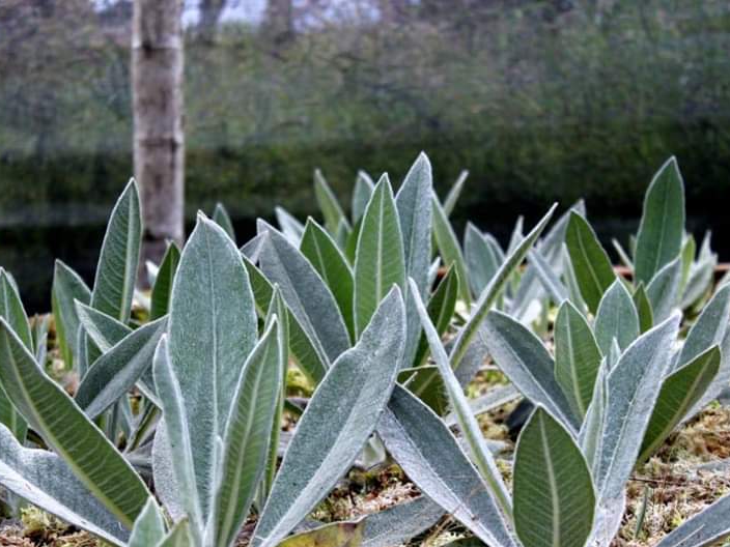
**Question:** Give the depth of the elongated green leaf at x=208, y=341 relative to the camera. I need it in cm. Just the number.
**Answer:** 112.5

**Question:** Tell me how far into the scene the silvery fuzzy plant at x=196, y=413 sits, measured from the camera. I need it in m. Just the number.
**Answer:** 1.114

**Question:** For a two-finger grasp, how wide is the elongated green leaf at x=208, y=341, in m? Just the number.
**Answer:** 0.054

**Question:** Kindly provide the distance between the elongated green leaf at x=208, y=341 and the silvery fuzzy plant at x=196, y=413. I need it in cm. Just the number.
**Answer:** 4.9

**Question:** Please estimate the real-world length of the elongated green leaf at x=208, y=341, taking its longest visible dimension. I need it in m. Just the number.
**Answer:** 0.191

